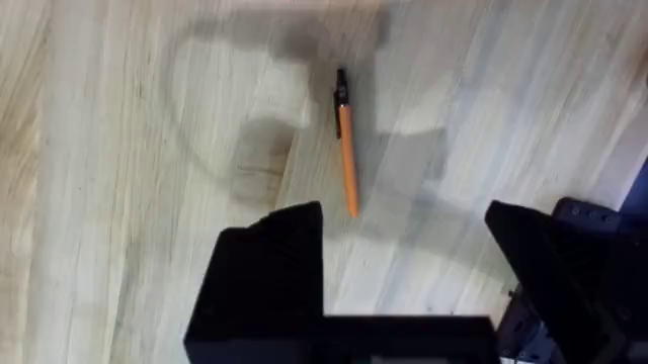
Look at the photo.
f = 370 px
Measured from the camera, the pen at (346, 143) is 354 mm away.
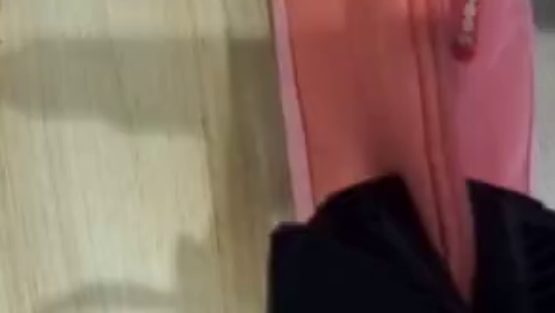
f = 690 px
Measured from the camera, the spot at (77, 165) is 257 mm away.
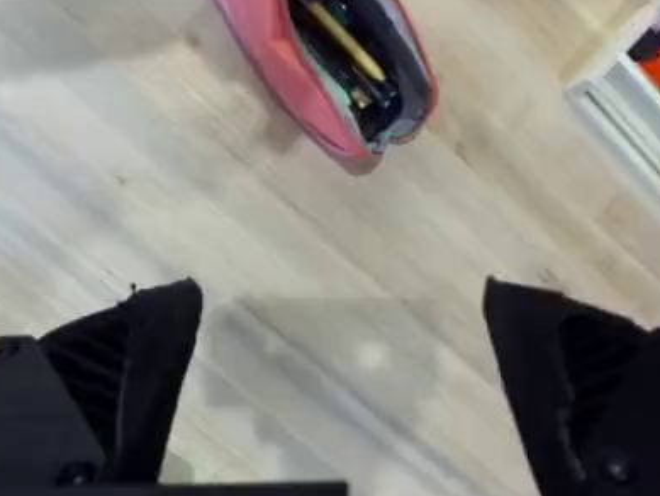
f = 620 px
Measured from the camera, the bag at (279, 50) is 476 mm away.
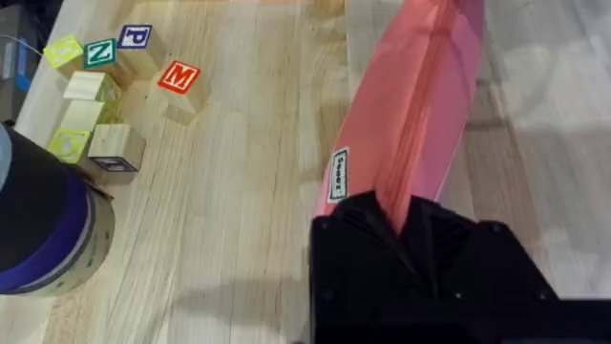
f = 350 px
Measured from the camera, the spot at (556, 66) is 317 mm away.
